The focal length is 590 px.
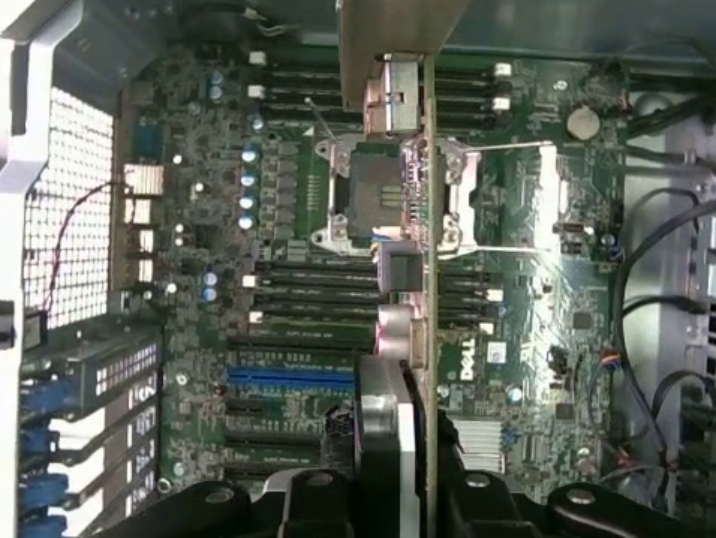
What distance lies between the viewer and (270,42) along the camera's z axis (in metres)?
0.358

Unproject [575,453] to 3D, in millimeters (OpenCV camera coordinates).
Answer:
(138, 117, 374)

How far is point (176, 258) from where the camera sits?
369 millimetres

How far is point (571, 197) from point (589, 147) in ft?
0.108

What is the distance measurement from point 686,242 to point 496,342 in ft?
0.469

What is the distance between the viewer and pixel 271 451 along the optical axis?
0.376m

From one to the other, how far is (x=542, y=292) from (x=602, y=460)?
0.374ft

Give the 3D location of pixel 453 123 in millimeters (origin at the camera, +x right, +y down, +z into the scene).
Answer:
(59, -90, 363)

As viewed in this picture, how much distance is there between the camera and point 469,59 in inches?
14.16

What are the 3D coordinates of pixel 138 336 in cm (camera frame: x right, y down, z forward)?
(-12.7, 3.9, 34.3)

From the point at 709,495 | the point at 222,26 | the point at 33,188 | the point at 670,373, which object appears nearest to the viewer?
the point at 33,188

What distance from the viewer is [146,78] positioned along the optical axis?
0.343m

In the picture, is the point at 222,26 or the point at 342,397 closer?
the point at 222,26

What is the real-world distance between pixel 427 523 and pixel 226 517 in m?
0.042

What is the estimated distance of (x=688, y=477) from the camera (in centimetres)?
31.9

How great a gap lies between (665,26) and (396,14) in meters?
0.262

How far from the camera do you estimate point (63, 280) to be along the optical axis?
28.6 centimetres

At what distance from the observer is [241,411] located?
371 millimetres

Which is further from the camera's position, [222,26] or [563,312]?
[563,312]

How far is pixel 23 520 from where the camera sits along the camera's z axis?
252mm

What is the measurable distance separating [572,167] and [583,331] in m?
0.104

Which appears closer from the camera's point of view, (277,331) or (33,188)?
(33,188)

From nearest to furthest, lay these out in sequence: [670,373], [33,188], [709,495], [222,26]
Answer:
[33,188] < [709,495] < [222,26] < [670,373]
